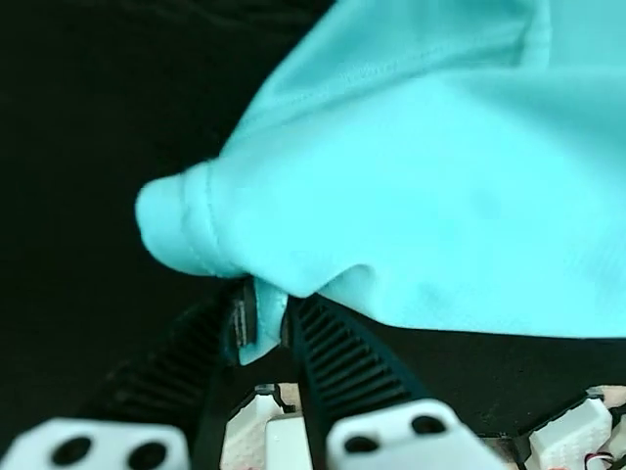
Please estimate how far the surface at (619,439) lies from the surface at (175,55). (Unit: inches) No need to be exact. Straight-line distance, the surface at (619,439) to the surface at (175,55): 13 in.
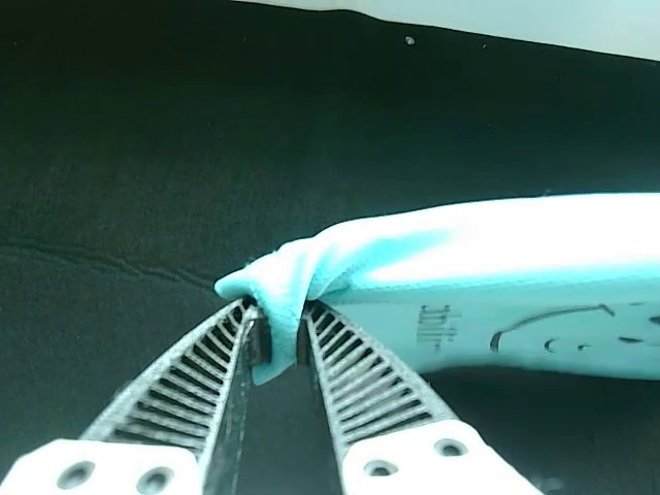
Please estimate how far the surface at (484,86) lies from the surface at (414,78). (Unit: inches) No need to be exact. Straight-line distance, the surface at (484,86) to the surface at (414,78): 3 in.
